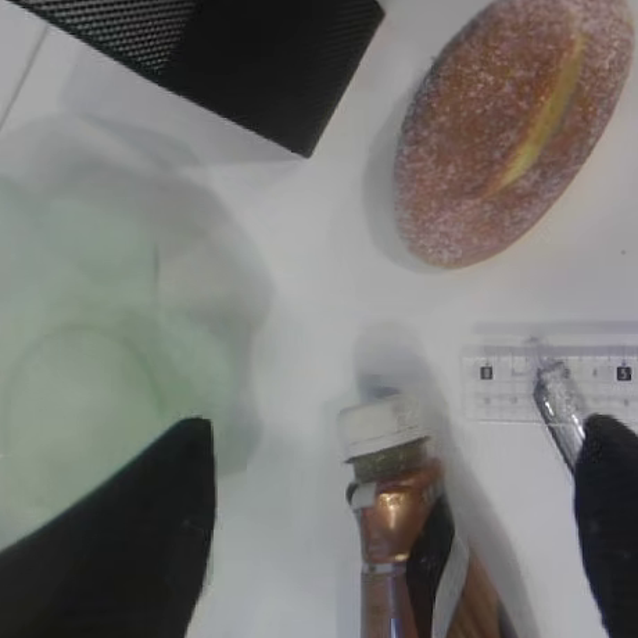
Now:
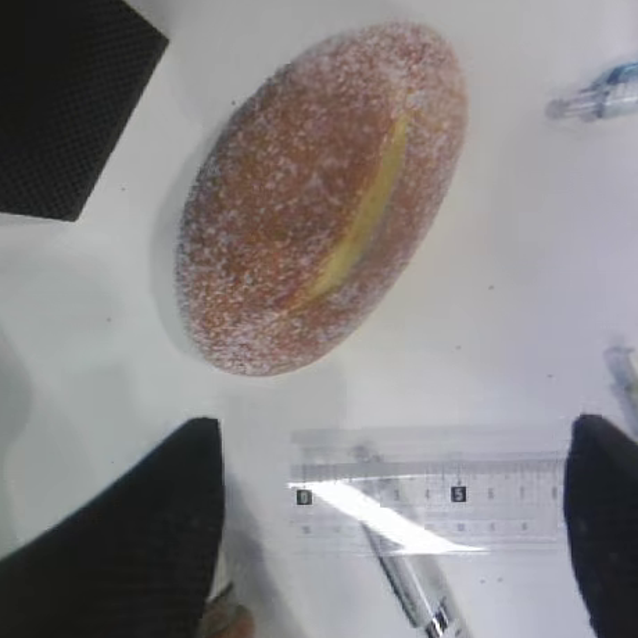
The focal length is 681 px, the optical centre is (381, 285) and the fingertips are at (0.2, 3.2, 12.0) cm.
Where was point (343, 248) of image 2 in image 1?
[528, 146]
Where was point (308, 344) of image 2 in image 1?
[496, 227]
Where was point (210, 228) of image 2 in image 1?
[424, 131]
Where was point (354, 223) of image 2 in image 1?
[537, 125]
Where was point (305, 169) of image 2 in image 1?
[500, 80]
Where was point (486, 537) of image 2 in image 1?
out of view
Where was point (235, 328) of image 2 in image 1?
[438, 215]
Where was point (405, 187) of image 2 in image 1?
[581, 90]
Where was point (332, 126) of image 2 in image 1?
[522, 46]
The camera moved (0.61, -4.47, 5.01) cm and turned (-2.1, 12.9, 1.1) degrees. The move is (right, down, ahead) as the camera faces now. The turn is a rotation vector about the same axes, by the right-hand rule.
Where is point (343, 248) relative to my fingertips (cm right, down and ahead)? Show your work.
In image 1: (528, 146)
Lens distortion: small
Corrected for the turn = (528, 146) rotated by (2.1, -12.9, -1.1) degrees = (370, 122)
Disparity in y = 122 − 248 = -126 px
Pixels from centre = 122 − 285 = -163 px
Depth = (focal length × move down − pixels from centre × move ahead) ÷ disparity = (681 × (-4.47) − (-163) × 5.01) ÷ (-126) = (-3044.07 − (-816.63)) ÷ (-126) = -2227.44 ÷ (-126) = 17.7 cm
Right of the camera = (x − centre x) × depth ÷ focal length = (343 − 381) × 17.7 ÷ 681 = -1.0 cm
Down from the camera = (y − centre y) × depth ÷ focal length = (248 − 285) × 17.7 ÷ 681 = -1.0 cm
Offset = (right, down, depth) − fingertips = (-1.0, -1.0, 17.7) − (0.2, 3.2, 12.0) = (-1.2, -4.2, 5.7) cm
Between the fingers? no
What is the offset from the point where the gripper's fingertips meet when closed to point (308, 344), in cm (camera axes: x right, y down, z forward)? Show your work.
In image 1: (496, 227)
Lens distortion: small
Corrected for the turn = (496, 227) rotated by (2.1, -12.9, -1.1) degrees = (340, 202)
Disparity in y = 202 − 344 = -142 px
Pixels from centre = 202 − 285 = -83 px
Depth = (focal length × move down − pixels from centre × move ahead) ÷ disparity = (681 × (-4.47) − (-83) × 5.01) ÷ (-142) = (-3044.07 − (-415.83)) ÷ (-142) = -2628.24 ÷ (-142) = 18.5 cm
Right of the camera = (x − centre x) × depth ÷ focal length = (308 − 381) × 18.5 ÷ 681 = -2.0 cm
Down from the camera = (y − centre y) × depth ÷ focal length = (344 − 285) × 18.5 ÷ 681 = 1.6 cm
Offset = (right, down, depth) − fingertips = (-2.0, 1.6, 18.5) − (0.2, 3.2, 12.0) = (-2.2, -1.6, 6.5) cm
Between the fingers? no
